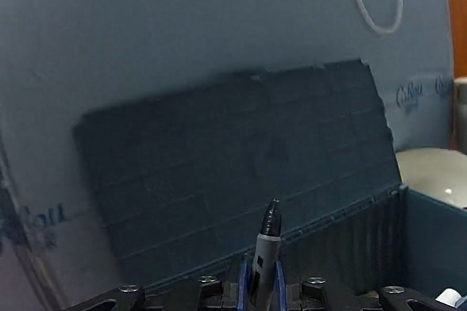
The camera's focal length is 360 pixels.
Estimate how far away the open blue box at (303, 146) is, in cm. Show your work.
Real size: about 13.7 cm
Edges: (292, 276), (310, 67)
Size in pixels = sqrt((310 - 292)^2 + (276 - 67)^2) = 210 px
Depth = focal length * real size / size in pixels = 360 * 13.7 / 210 = 23.5 cm
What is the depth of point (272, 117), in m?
0.22
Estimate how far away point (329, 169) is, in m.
0.23
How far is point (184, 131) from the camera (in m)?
0.19
